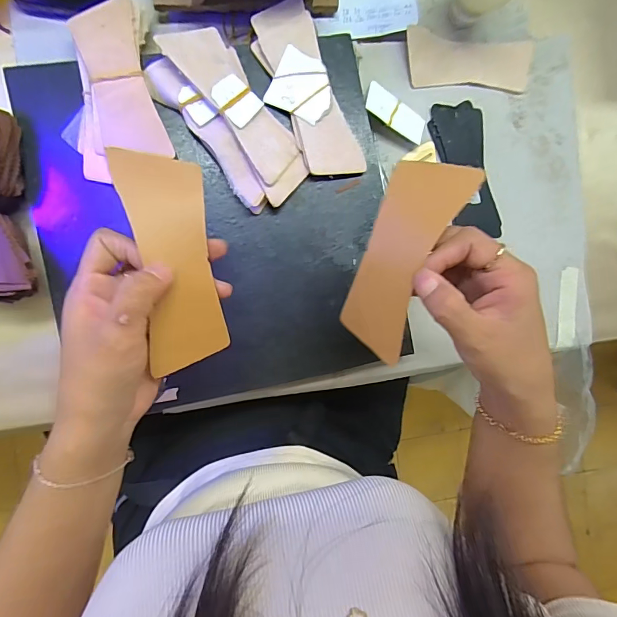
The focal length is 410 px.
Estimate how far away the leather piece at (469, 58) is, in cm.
41.6
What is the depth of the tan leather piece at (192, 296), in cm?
25.5
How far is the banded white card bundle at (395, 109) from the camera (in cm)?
40.3
